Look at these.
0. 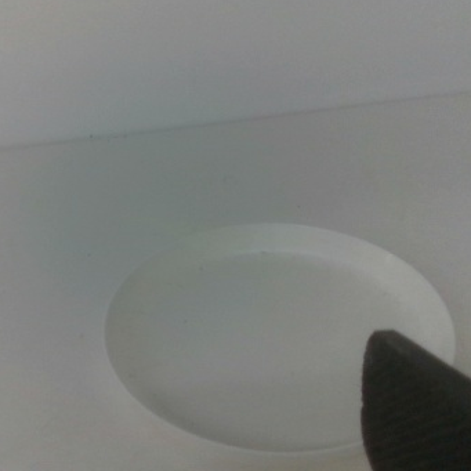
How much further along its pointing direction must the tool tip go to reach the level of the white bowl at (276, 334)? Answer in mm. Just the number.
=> 199
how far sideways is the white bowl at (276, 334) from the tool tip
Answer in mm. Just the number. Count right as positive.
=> 65
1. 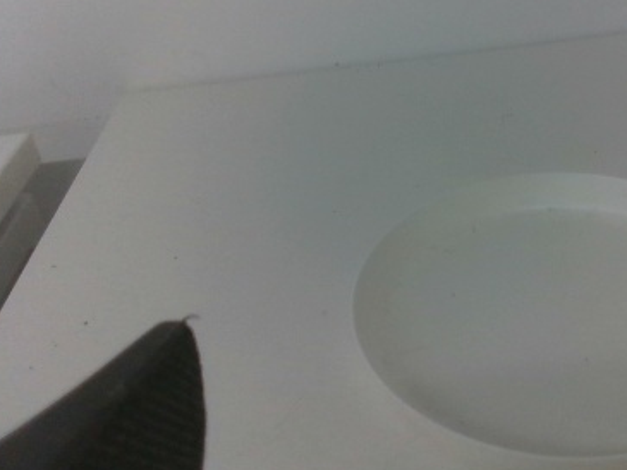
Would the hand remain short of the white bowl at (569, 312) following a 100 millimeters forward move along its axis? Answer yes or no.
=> yes
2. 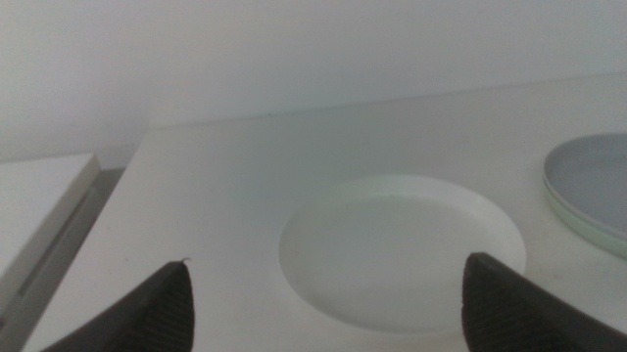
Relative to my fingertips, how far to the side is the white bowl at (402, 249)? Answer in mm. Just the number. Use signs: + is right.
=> 66
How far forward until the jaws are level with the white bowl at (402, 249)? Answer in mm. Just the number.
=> 205
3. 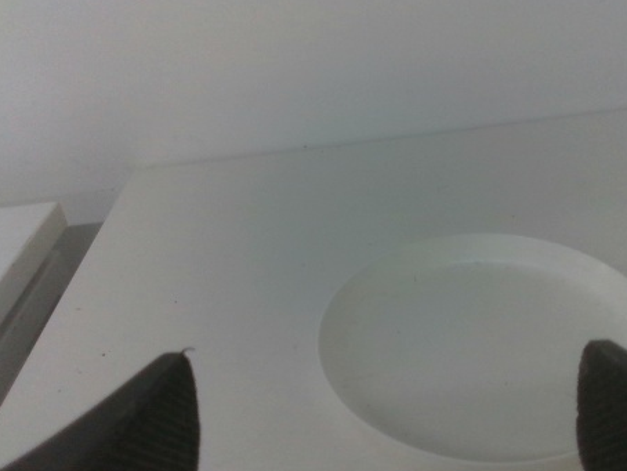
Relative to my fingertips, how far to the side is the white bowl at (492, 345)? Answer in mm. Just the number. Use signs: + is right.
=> 65
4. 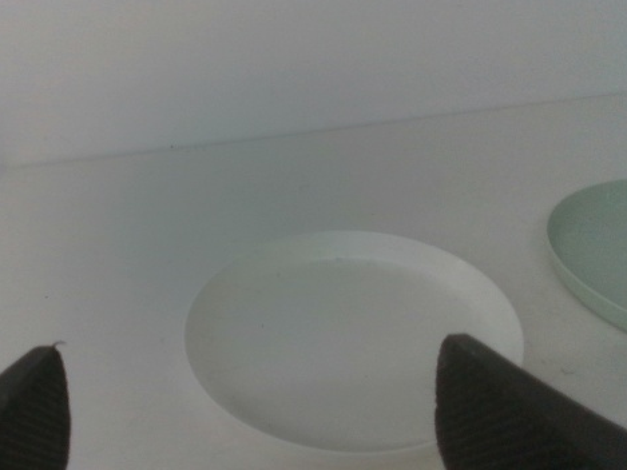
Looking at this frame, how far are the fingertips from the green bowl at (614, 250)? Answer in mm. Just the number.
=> 365
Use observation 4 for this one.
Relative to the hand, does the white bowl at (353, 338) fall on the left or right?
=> right
